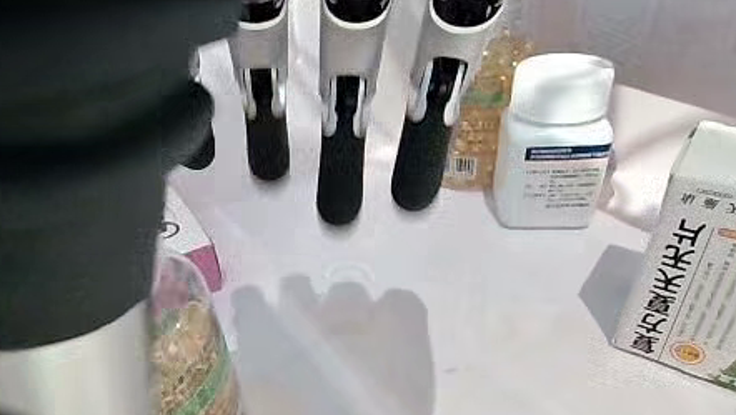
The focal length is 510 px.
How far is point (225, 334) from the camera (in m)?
0.214
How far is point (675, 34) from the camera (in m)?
0.229
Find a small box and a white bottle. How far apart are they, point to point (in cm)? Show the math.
Small box: pixel (728, 255), depth: about 14.0 cm
White bottle: pixel (552, 139), depth: about 21.2 cm
Difference across the image: about 5.1 cm
Depth difference = 21.2 - 14.0 = 7.2 cm
Distance = sqrt(difference across the image^2 + depth difference^2) = sqrt(5.1^2 + 7.2^2) = 8.8 cm
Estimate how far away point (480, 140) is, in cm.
25.3
